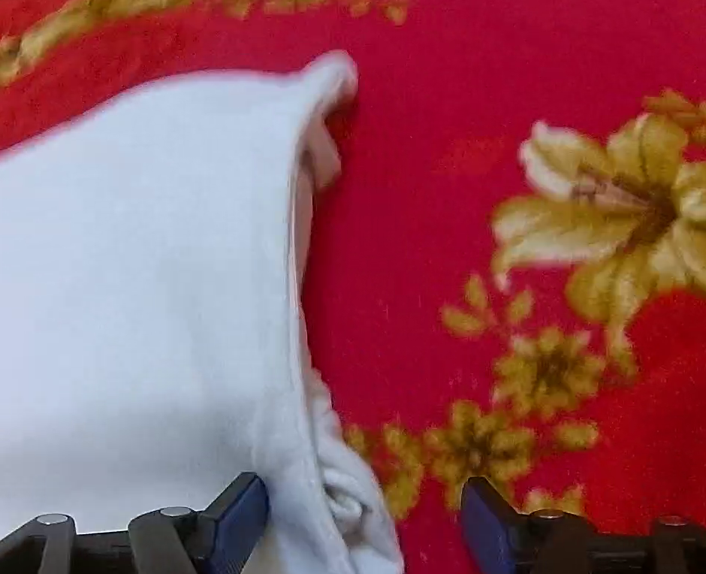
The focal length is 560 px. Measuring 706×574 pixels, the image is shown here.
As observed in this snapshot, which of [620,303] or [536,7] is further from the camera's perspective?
[536,7]

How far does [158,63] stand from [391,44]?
0.575 feet

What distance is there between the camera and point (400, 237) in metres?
0.227

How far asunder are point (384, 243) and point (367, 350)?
0.163ft

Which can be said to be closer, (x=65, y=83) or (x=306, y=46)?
(x=306, y=46)

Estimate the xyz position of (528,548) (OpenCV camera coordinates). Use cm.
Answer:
(3.0, 4.4, 8.5)

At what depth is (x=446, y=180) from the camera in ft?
0.798

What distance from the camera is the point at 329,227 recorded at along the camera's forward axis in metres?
0.237

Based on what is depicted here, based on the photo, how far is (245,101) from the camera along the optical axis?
0.239 m

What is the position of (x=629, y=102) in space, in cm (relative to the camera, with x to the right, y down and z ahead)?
(14.6, -10.3, 26.5)

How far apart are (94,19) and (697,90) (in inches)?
21.65

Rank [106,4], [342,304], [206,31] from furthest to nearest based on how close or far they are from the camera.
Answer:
[106,4]
[206,31]
[342,304]

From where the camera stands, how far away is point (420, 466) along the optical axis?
169 mm

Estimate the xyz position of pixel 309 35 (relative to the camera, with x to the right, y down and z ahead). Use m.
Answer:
(-0.030, -0.172, 0.357)

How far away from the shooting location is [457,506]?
160 millimetres

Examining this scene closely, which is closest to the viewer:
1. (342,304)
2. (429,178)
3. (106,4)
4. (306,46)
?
(342,304)

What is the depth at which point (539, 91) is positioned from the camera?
0.279 meters

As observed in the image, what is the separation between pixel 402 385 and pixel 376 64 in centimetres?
21.0

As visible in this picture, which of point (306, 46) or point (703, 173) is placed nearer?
point (703, 173)

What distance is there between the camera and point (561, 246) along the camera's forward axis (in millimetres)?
212

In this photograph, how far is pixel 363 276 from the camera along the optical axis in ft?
0.714

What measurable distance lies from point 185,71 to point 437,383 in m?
0.290

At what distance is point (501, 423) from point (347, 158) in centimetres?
14.6
